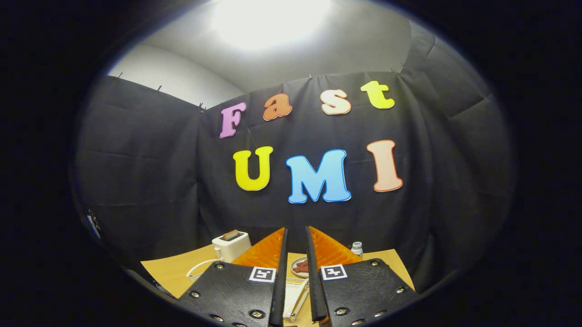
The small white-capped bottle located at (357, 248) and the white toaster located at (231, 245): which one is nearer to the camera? In the comparison between the small white-capped bottle located at (357, 248) and the white toaster located at (231, 245), the closer to the camera is the small white-capped bottle.
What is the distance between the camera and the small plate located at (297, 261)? Judging by eye, the small plate located at (297, 261) is 61.9 cm from the camera.
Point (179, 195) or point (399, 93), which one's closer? When point (399, 93) and point (179, 195) are compared by distance to the camera, the closer is point (399, 93).
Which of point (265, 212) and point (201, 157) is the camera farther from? Out of point (265, 212) and point (201, 157), the one further from the camera is point (201, 157).
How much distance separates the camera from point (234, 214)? From where the picture was taken, point (234, 214) is about 94.9 cm away.
